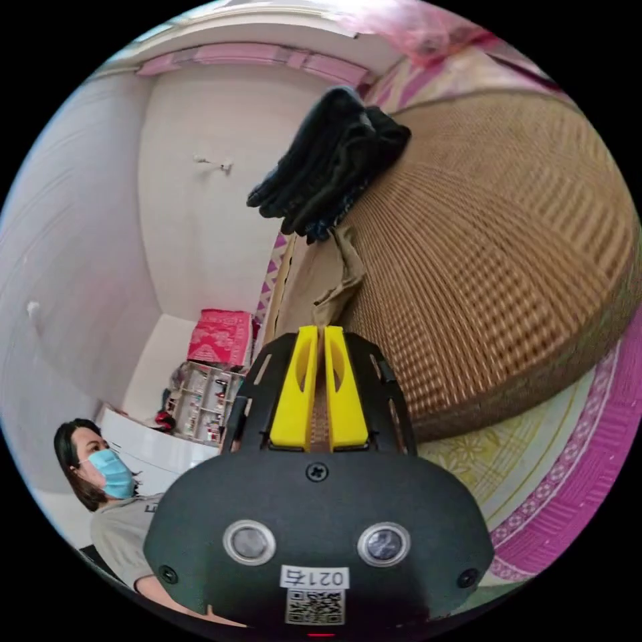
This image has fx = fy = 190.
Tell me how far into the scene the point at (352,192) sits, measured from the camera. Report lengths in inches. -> 12 in.
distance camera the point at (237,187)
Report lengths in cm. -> 154 cm.
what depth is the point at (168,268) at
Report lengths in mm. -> 2288 mm.
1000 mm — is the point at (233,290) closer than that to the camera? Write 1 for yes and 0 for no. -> 0
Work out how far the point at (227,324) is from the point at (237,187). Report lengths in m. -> 2.08 m.
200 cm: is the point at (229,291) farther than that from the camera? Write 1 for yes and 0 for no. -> 1
